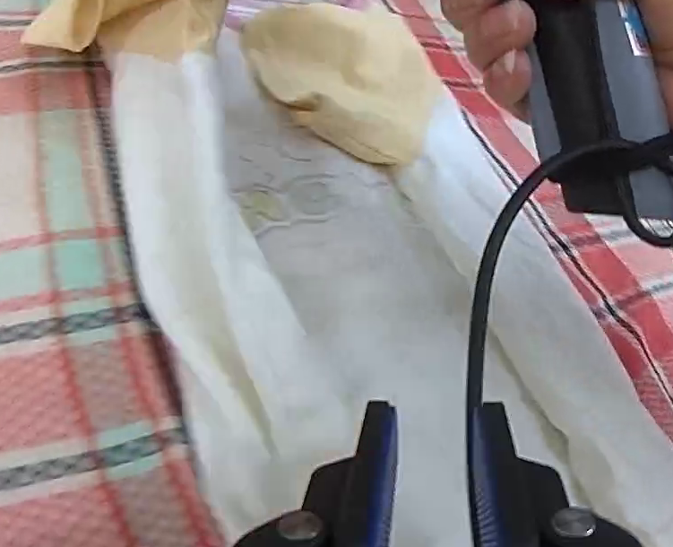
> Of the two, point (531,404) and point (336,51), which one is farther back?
point (336,51)
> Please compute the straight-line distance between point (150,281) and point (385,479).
0.121 m
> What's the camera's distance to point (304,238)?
0.234 m
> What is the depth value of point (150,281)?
0.184 m
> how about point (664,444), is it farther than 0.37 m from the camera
nope
